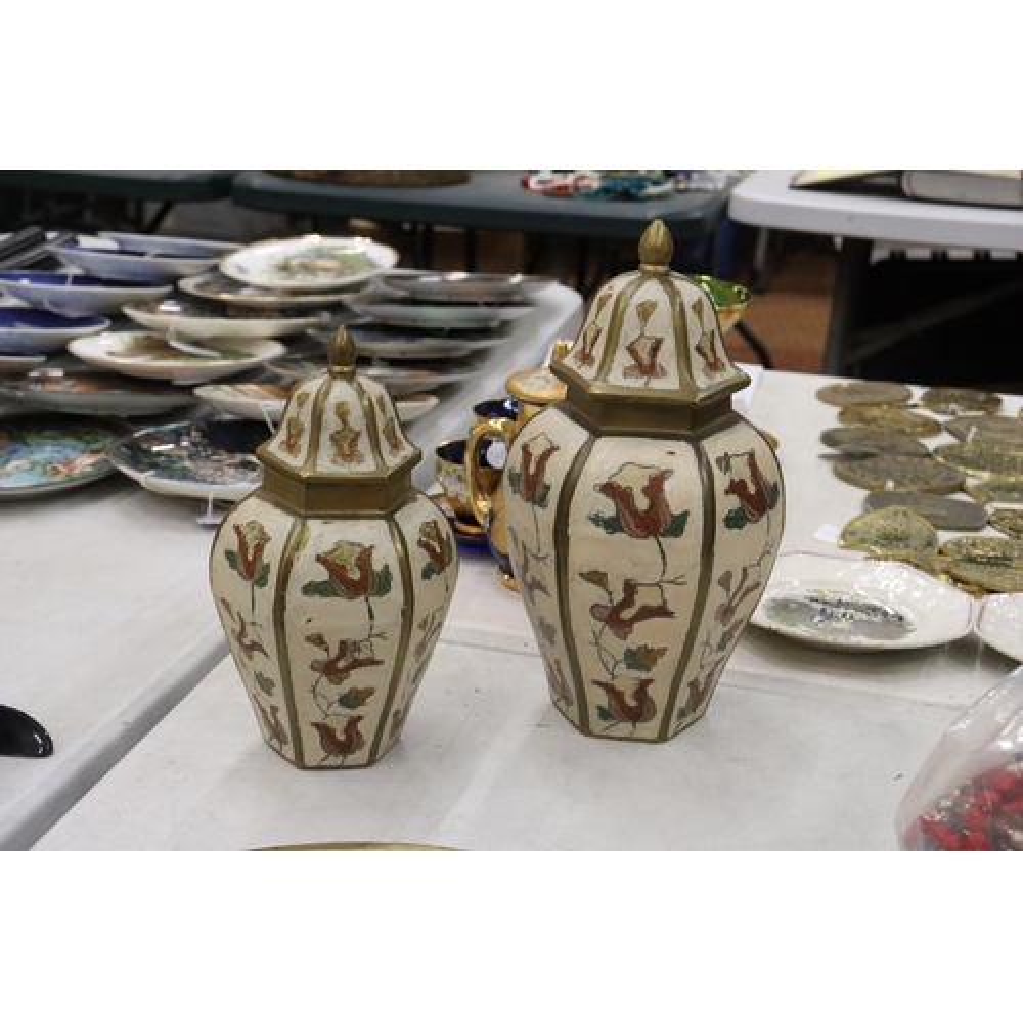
### How far does the camera sit from the teapot handle?
Options: 0.76 m | 1.64 m
1.64 m

### whats closer to the camera pixel (x=968, y=494) or the decorative ceramic plate at (x=862, y=604)
Options: the decorative ceramic plate at (x=862, y=604) | pixel (x=968, y=494)
the decorative ceramic plate at (x=862, y=604)

### Is the tall ceramic lidded jar at (x=643, y=508) out past 0.7 m from the camera?
Options: No | Yes
Yes

### Please tell me the depth of pixel (x=234, y=592) as seen from the camera.
Options: 0.82 m | 1.37 m | 3.83 m | 2.29 m
1.37 m

### Judge whether the jar lid at (x=651, y=338) lies more than 0.7 m away from the camera.
Options: Yes | No
Yes

